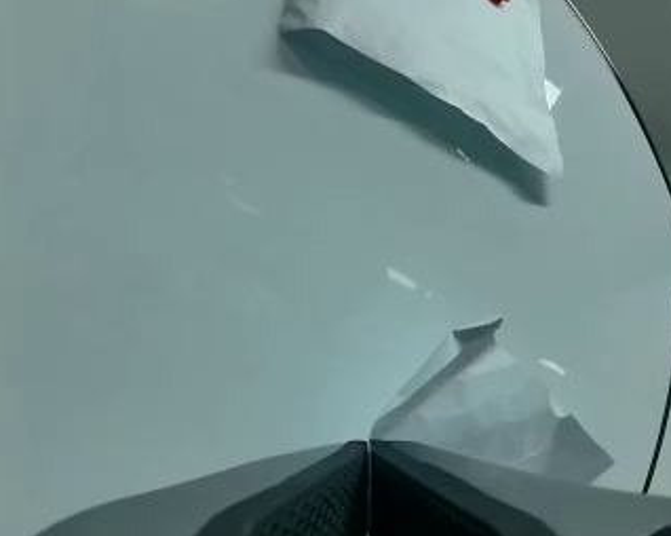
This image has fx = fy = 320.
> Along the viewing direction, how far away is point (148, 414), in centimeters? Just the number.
9.4
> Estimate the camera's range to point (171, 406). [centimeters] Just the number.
9.8
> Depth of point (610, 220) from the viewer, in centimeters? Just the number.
24.2
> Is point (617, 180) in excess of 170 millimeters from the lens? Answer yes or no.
yes
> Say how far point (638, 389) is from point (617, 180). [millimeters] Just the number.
233
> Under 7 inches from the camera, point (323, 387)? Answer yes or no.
yes
